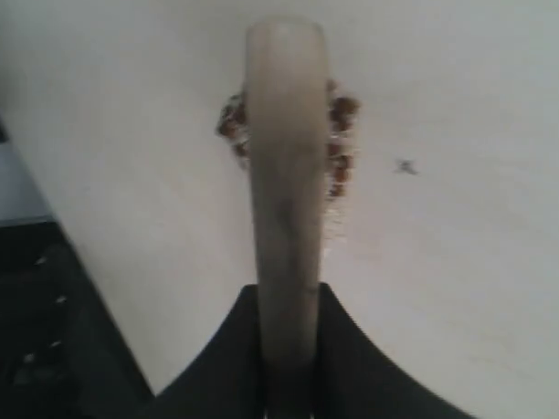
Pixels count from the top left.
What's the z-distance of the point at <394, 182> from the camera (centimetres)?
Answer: 21.9 centimetres
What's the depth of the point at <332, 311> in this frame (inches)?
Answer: 3.9 inches
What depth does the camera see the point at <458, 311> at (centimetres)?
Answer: 20.1 centimetres
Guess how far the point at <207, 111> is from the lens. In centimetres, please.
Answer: 32.6 centimetres
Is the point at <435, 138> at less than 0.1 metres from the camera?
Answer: no
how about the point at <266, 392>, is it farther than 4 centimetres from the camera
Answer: yes
